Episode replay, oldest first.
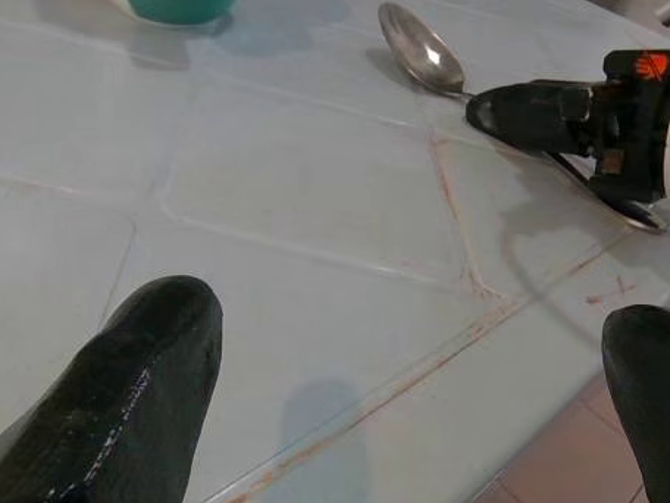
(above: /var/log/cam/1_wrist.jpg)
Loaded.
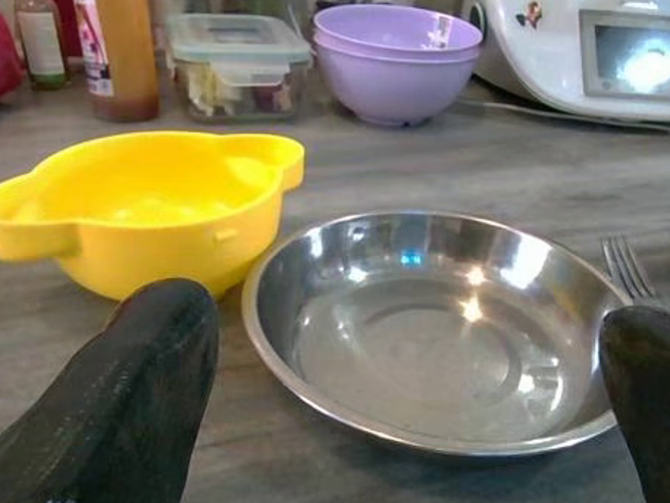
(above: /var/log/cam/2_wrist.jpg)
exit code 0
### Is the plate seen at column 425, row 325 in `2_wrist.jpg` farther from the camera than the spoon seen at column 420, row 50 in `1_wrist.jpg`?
No

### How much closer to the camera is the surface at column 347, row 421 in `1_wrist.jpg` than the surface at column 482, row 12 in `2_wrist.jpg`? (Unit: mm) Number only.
396

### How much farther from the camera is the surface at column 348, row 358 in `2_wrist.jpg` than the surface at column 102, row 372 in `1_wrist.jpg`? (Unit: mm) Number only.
178

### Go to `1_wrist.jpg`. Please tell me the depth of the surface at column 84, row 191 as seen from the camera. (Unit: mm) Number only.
201

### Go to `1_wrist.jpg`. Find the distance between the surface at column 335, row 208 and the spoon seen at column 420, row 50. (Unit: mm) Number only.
136

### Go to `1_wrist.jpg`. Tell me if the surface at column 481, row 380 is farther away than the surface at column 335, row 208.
No

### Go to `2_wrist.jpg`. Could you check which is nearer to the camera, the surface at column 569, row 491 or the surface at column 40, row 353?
surface at column 569, row 491

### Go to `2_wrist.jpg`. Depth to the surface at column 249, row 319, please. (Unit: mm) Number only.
222

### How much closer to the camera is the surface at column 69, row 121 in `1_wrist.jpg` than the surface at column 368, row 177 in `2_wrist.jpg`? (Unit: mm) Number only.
190

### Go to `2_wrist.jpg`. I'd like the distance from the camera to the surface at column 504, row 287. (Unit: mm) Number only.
281

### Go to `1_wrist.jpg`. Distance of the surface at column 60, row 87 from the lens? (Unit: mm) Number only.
249

